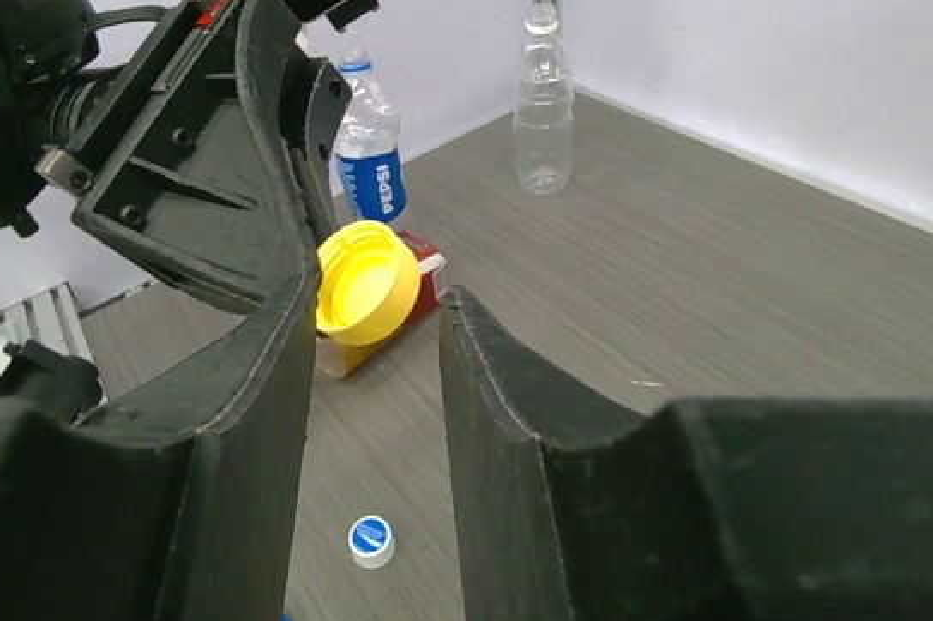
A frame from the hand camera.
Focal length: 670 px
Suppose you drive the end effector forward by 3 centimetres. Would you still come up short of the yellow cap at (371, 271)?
No.

